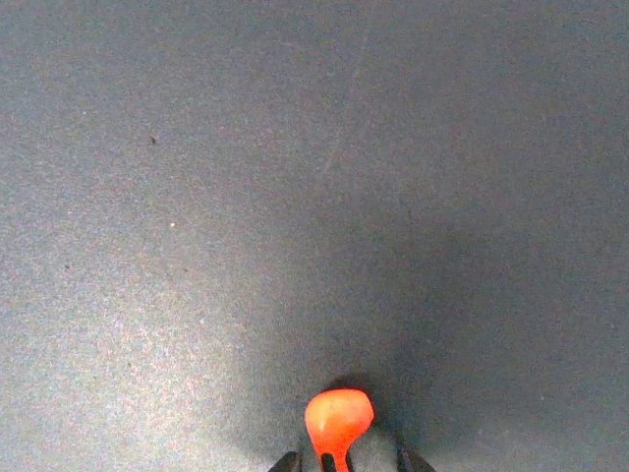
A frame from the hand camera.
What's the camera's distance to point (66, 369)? The distance between the lens and point (66, 369) is 117 mm.
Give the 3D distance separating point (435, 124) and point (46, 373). The 3D distance between point (435, 124) and point (46, 373) comes to 122 mm.
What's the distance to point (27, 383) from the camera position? The camera sees point (27, 383) at a depth of 118 mm.
